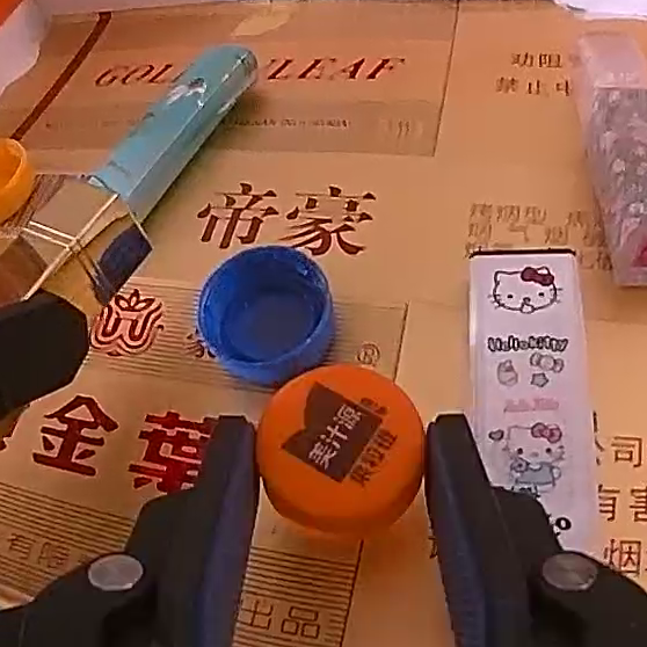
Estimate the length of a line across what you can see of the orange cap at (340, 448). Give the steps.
Actual size: about 3.0 cm
Endpoints: (340, 364), (340, 535)
Size in the image = 535 - 364 = 171 px
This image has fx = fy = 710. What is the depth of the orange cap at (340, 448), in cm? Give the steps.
Distance = focal length * actual size / size in the image = 710 * 3.0 / 171 = 12.5 cm
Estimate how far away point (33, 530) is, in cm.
14.5
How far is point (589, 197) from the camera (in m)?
0.18
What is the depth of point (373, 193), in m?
0.19
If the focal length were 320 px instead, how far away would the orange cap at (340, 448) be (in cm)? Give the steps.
Distance = focal length * actual size / size in the image = 320 * 3.0 / 171 = 5.6 cm
